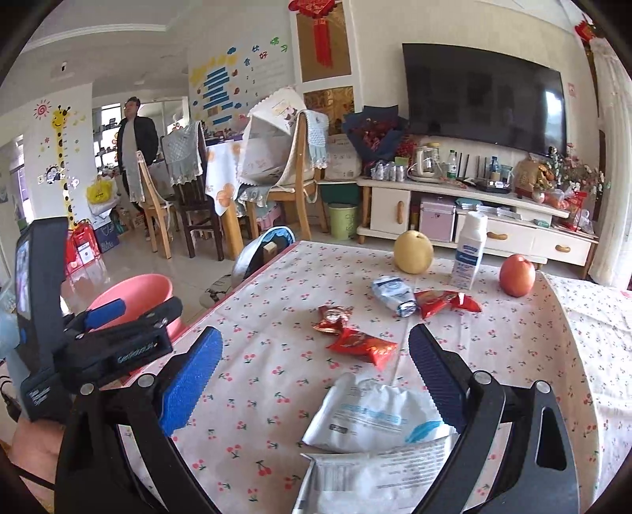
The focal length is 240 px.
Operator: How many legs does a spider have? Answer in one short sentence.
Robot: A spider has eight legs.
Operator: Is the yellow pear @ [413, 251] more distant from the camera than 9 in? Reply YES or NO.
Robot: YES
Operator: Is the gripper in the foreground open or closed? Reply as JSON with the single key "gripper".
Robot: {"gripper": "open"}
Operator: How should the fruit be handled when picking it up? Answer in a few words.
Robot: Grip gently to avoid bruising.
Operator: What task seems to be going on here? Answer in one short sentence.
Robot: Someone seems to be using a gripper to pick up or sort items on a table.
